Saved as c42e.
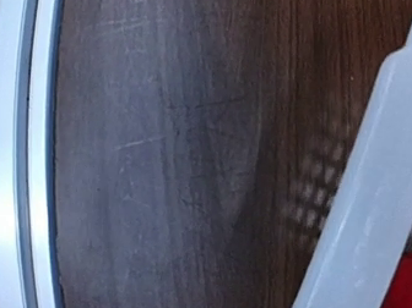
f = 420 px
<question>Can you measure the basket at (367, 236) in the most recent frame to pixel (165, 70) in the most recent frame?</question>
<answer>about 5.2 inches</answer>
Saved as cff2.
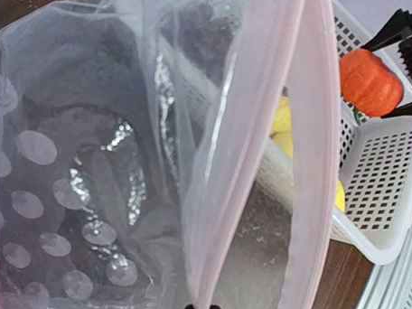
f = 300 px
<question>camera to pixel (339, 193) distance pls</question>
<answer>about 11.9 inches</answer>
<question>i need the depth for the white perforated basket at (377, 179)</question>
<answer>about 12.7 inches</answer>
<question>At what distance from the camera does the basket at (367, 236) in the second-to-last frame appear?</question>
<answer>about 3.0 inches</answer>
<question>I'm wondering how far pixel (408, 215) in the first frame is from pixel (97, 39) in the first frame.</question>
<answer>about 6.4 inches</answer>
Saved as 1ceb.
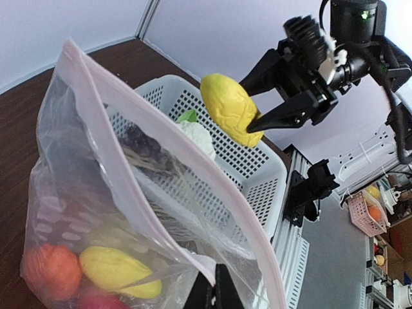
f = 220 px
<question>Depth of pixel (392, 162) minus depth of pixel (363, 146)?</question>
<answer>about 6.3 inches</answer>
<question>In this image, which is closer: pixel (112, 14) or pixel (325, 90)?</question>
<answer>pixel (325, 90)</answer>
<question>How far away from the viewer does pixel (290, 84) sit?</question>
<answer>about 9.6 inches</answer>
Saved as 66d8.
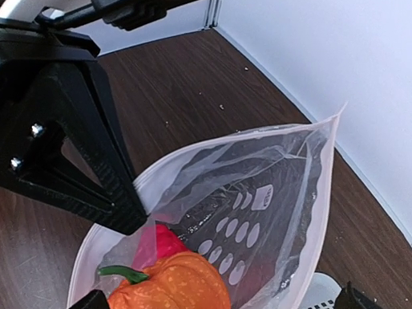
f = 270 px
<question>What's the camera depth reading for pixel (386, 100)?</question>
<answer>about 16.9 inches</answer>
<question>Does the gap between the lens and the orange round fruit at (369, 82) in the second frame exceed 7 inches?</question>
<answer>yes</answer>
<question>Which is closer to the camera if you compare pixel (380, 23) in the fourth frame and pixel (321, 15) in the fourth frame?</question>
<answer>pixel (380, 23) in the fourth frame</answer>
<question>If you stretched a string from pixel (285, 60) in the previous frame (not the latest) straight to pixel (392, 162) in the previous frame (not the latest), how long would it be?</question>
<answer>about 26.9 inches</answer>
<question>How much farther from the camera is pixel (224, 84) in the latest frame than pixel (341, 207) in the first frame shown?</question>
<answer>20.8 inches</answer>
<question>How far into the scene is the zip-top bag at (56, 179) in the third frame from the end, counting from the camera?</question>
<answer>about 10.1 inches</answer>
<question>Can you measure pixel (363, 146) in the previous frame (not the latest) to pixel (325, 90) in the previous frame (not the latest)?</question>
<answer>about 12.9 inches</answer>
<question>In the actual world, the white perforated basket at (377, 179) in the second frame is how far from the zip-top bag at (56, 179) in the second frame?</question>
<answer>about 13.8 inches</answer>
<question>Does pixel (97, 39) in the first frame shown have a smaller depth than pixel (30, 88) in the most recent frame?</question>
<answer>no</answer>
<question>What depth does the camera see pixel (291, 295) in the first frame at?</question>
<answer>about 6.9 inches</answer>
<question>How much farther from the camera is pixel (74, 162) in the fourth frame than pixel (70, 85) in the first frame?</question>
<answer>10.0 inches</answer>
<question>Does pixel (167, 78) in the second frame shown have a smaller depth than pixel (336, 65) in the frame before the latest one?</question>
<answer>no</answer>
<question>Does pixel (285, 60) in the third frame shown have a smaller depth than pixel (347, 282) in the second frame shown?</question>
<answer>yes</answer>
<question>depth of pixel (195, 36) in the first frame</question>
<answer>about 7.3 inches</answer>
